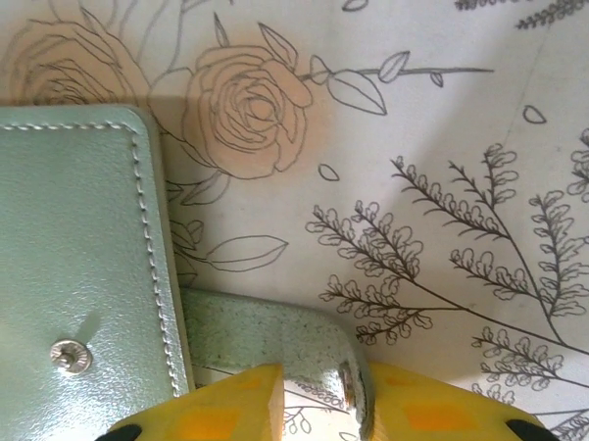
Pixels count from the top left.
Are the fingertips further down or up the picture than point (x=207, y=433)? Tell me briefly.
The fingertips are further up in the picture.
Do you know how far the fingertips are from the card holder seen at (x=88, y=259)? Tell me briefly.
Looks like 0.062 metres.
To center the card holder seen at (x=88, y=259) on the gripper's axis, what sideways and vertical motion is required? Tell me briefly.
It's 0.054 metres left and 0.029 metres up.
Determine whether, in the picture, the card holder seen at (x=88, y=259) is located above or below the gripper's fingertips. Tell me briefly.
In the picture, the card holder seen at (x=88, y=259) is above the gripper's fingertips.
